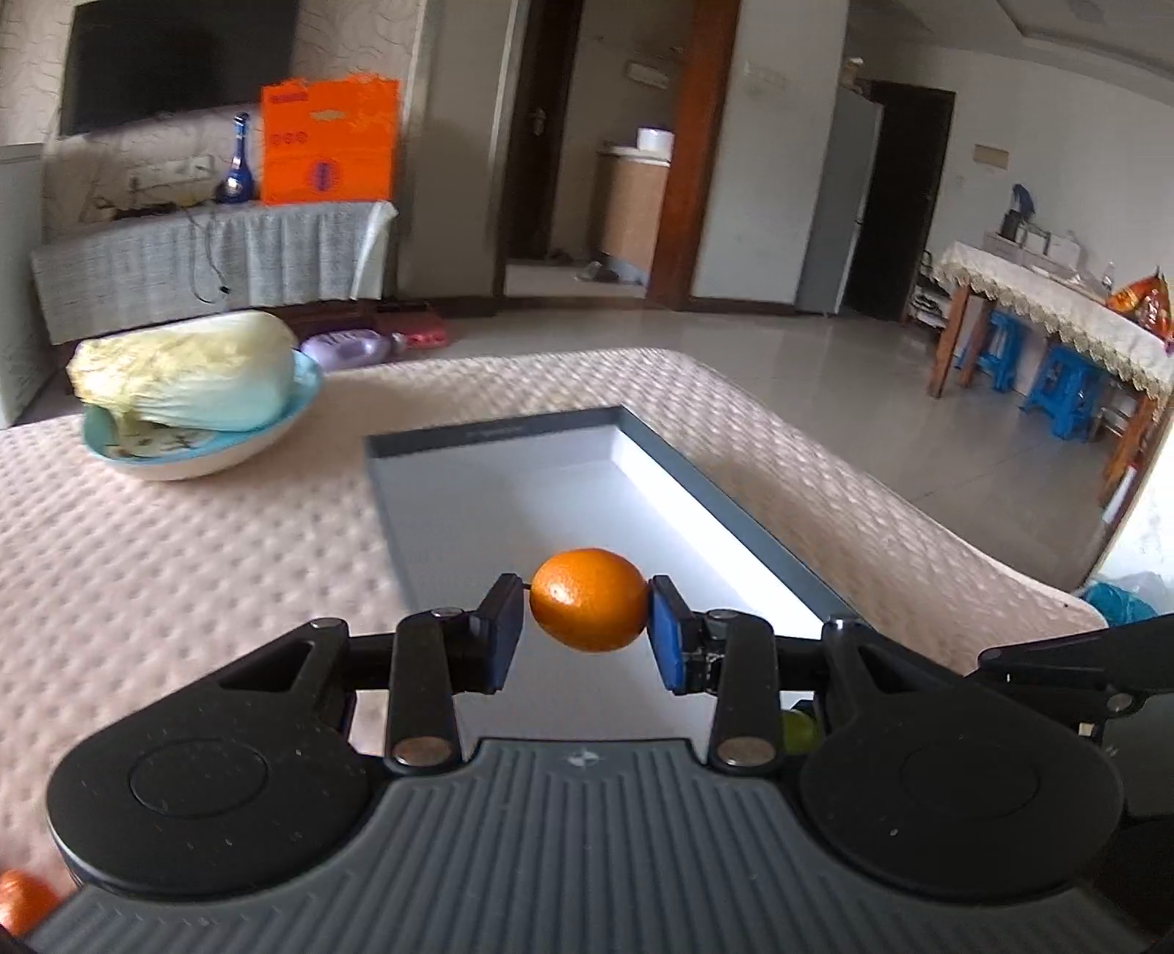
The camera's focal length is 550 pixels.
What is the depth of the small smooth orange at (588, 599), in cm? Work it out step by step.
True size: about 2.7 cm
Opposite edges: (588, 549), (588, 651)
Apparent size = 651 - 549 = 102 px
Distance = focal length * true size / apparent size = 550 * 2.7 / 102 = 14.6 cm
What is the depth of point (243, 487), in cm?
30.2
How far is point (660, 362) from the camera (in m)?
0.585
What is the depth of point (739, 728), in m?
0.065
